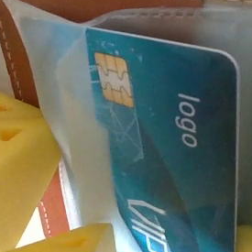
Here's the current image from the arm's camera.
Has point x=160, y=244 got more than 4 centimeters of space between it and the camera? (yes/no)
Yes.

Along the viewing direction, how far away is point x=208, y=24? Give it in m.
Around 0.064 meters.

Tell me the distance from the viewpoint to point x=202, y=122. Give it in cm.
Around 6.6 centimeters.

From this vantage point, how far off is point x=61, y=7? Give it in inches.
Around 3.2 inches.

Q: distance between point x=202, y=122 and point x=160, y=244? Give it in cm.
Around 4.1 centimeters.

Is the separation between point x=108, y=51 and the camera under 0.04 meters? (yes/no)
No.

